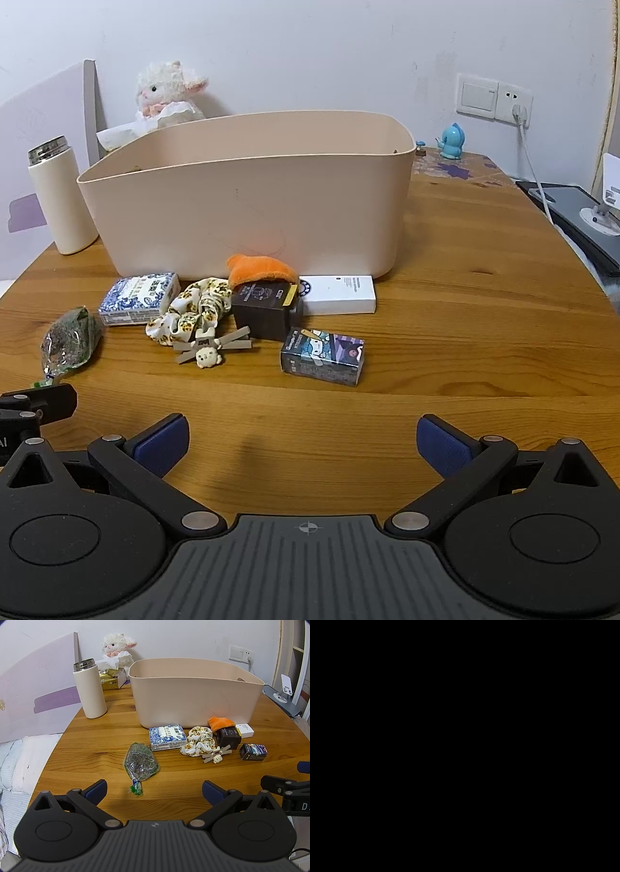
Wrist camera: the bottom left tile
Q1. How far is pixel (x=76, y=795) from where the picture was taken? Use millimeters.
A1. 83 mm.

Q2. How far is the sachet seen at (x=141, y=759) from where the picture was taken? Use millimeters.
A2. 208 mm.

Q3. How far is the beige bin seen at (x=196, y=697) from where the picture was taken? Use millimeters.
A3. 228 mm.

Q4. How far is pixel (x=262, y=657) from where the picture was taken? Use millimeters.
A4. 542 mm.

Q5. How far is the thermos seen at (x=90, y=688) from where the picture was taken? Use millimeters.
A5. 288 mm.

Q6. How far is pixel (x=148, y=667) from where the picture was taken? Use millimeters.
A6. 350 mm.

